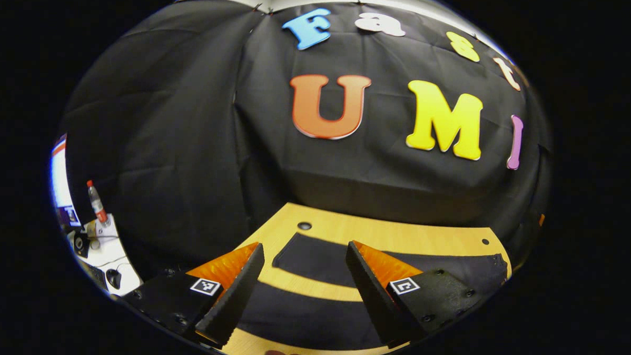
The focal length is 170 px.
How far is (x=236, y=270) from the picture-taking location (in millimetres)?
86

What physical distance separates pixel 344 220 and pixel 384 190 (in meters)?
0.191

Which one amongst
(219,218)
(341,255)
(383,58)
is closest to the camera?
(341,255)

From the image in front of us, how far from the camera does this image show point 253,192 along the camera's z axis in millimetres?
748

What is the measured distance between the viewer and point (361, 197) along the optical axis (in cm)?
61.1

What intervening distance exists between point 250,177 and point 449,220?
0.907 m

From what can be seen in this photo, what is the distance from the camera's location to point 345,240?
1.416ft

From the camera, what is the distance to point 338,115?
0.563 meters

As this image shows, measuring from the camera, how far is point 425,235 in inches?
17.70

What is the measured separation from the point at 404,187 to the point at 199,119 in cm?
84.6

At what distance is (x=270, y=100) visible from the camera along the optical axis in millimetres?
608

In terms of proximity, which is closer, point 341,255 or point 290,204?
point 341,255

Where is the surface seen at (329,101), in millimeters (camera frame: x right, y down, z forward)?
(55, -314, 561)

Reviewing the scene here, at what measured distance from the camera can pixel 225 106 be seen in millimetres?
596

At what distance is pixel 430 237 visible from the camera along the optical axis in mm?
433

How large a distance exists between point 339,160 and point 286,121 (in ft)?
0.891

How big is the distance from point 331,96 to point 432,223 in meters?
0.694

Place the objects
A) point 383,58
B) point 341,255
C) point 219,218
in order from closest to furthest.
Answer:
point 341,255
point 383,58
point 219,218

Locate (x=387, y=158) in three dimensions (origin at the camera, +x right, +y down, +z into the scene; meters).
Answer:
(0.248, -0.073, 0.542)

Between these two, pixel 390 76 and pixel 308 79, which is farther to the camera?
pixel 308 79

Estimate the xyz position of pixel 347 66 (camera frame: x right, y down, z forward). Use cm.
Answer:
(12.8, -48.6, 51.2)

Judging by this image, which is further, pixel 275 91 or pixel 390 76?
pixel 275 91

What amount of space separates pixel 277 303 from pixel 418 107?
0.734m
